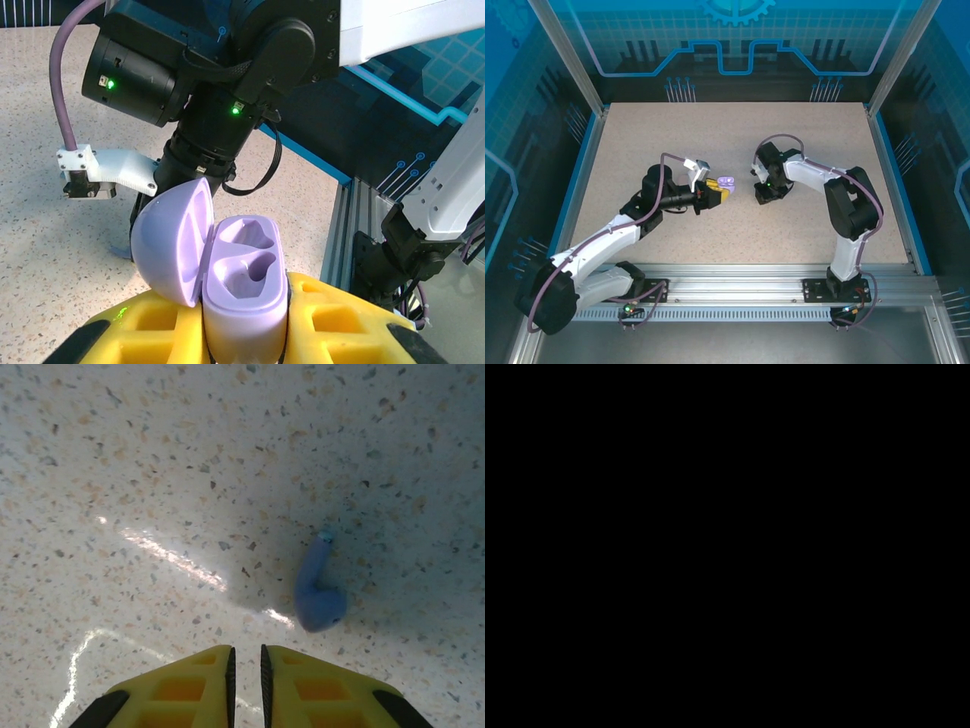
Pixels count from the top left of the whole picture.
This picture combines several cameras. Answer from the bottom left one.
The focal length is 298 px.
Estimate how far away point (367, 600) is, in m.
0.099
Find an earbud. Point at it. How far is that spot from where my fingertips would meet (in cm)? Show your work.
Where the fingertips would meet: pixel (247, 659), depth ≈ 9.3 cm
Earbud: pixel (318, 595), depth ≈ 9.8 cm
Ahead = object depth - fingertip depth = 9.8 - 9.3 = 0.5 cm
Right of the fingertips ≈ 2.3 cm
Down from the fingertips ≈ -1.9 cm
Total distance = √(ahead² + right² + down²) = √(0.5² + 2.3² + (-1.9)²) = 3.0 cm
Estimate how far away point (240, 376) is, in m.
0.085
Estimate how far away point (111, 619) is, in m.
0.127
